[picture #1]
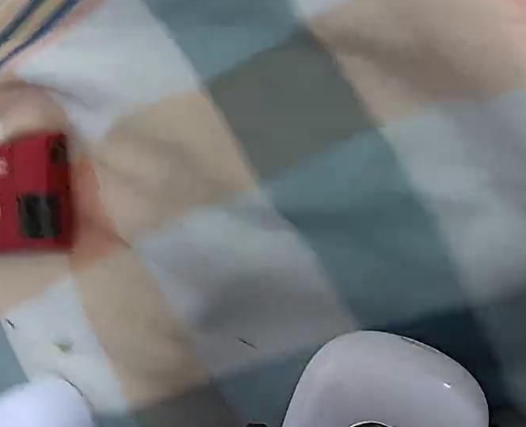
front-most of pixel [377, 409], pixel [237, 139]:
pixel [377, 409]
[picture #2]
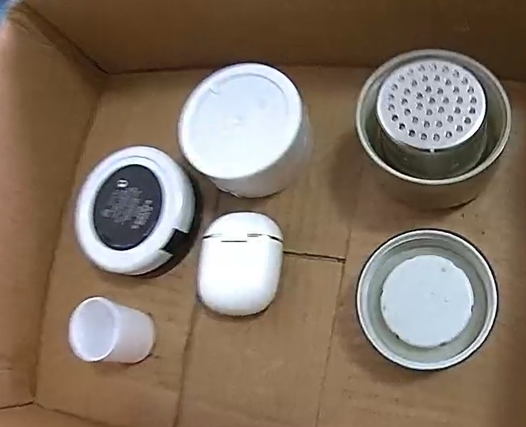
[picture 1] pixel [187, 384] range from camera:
12.5 cm
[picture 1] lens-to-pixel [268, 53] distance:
10.4 cm
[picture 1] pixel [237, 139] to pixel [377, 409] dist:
6.5 cm
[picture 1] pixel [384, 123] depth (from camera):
9.7 cm
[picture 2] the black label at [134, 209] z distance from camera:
26.8 cm
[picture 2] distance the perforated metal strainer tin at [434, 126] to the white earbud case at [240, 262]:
11.7 cm
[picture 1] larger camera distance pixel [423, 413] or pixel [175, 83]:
pixel [175, 83]
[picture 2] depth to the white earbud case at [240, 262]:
25.1 cm
